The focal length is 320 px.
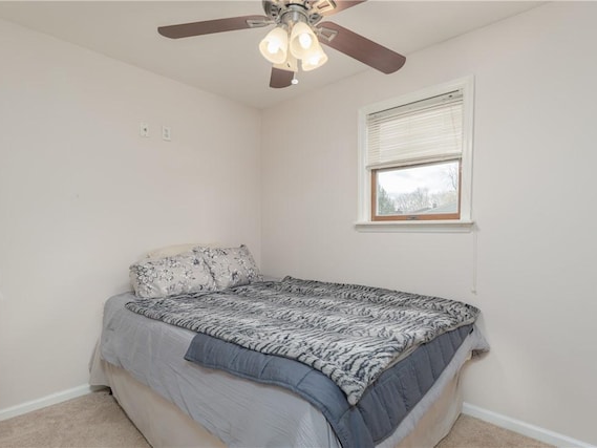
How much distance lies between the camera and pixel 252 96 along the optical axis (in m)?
3.12

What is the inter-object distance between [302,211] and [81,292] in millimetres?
1850

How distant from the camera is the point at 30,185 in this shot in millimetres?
2114

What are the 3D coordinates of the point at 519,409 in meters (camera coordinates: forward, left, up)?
(1.85, -1.29, -1.08)

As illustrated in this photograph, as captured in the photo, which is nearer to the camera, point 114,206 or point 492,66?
point 492,66

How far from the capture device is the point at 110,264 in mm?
2451

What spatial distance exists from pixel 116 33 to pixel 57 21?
33cm

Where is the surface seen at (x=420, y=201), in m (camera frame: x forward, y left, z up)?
(2.37, -0.90, 0.16)

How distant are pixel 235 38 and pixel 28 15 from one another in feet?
4.01

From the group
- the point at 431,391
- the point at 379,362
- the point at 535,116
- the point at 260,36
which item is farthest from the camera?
the point at 260,36

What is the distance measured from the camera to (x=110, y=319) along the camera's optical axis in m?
2.17

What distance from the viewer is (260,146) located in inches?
138

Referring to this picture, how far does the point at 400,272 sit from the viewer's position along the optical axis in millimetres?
2373

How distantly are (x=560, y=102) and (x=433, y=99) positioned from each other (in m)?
0.72

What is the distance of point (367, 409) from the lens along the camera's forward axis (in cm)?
109

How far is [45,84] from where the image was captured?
218 cm

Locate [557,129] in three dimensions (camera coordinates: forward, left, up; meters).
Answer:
(1.74, -1.42, 0.52)

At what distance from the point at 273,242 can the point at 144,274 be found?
1.40 metres

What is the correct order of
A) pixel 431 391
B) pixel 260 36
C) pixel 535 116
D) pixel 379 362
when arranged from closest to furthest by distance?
1. pixel 379 362
2. pixel 431 391
3. pixel 535 116
4. pixel 260 36

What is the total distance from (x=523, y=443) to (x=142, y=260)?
270 centimetres

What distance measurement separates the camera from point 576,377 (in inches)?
66.0

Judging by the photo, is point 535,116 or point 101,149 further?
point 101,149

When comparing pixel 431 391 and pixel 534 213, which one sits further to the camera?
pixel 534 213
